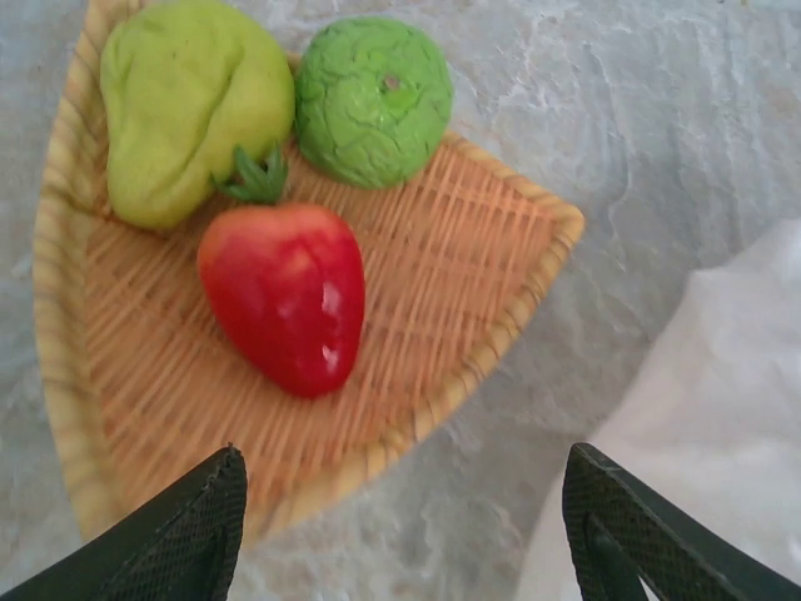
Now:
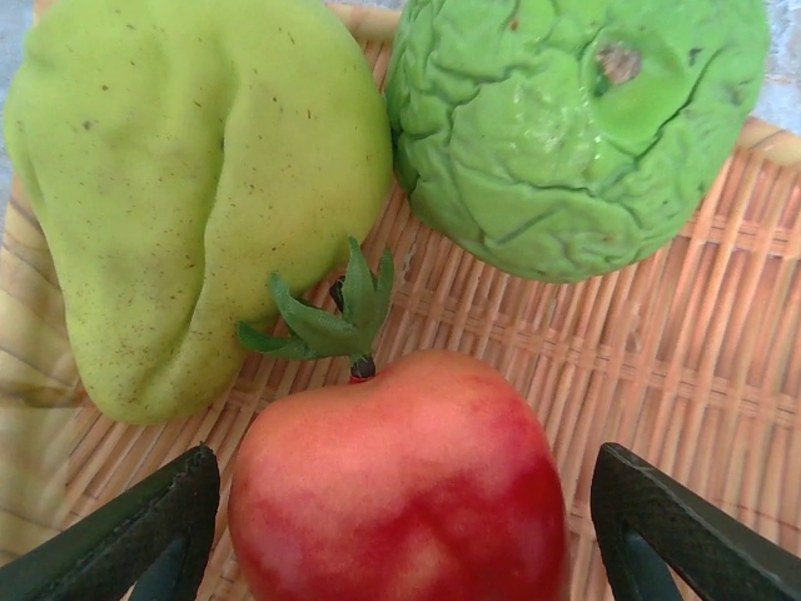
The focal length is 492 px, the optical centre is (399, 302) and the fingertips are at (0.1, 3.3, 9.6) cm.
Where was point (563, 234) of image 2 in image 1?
[369, 148]
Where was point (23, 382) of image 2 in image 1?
[68, 192]
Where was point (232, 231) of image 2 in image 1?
[224, 118]
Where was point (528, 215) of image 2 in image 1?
[355, 136]
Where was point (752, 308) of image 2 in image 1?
[463, 225]
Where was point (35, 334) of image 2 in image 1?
[74, 170]
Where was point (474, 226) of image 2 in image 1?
[332, 142]
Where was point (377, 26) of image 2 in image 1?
[288, 60]
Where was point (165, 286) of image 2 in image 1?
[183, 140]
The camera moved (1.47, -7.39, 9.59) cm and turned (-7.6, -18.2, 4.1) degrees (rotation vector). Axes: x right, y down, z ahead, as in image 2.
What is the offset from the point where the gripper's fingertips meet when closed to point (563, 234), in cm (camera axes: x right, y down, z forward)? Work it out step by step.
In image 1: (369, 148)
Lens distortion: small
Without the rotation = (369, 148) rotated by (7.6, 18.2, -4.1) degrees = (516, 63)
Shift in y = 63 - 234 = -171 px
Pixels from centre = 63 - 302 = -239 px
Depth = (focal length · move down - pixels from centre · move ahead) / shift = (492 · (-7.39) - (-239) · 9.59) / (-171) = (-3635.88 - (-2292.01)) / (-171) = -1343.87 / (-171) = 7.9 cm
Right of the camera = (x - centre x) · depth / focal length = (563 - 399) · 7.9 / 492 = 2.6 cm
Down from the camera = (y - centre y) · depth / focal length = (234 - 302) · 7.9 / 492 = -1.1 cm
Offset = (right, down, depth) - fingertips = (2.6, -1.1, 7.9) - (0.1, 3.3, 9.6) = (2.5, -4.4, -1.7) cm
Between the fingers? no
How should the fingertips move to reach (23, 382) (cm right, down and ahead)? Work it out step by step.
In image 1: (68, 192)
Lens distortion: small
Without the rotation = (68, 192) rotated by (7.6, 18.2, -4.1) degrees = (246, 158)
Shift in y = 158 - 382 = -224 px
Pixels from centre = 158 - 302 = -144 px
Depth = (focal length · move down - pixels from centre · move ahead) / shift = (492 · (-7.39) - (-144) · 9.59) / (-224) = (-3635.88 - (-1380.96)) / (-224) = -2254.92 / (-224) = 10.1 cm
Right of the camera = (x - centre x) · depth / focal length = (23 - 399) · 10.1 / 492 = -7.7 cm
Down from the camera = (y - centre y) · depth / focal length = (382 - 302) · 10.1 / 492 = 1.6 cm
Offset = (right, down, depth) - fingertips = (-7.7, 1.6, 10.1) - (0.1, 3.3, 9.6) = (-7.8, -1.7, 0.5) cm
Between the fingers? no
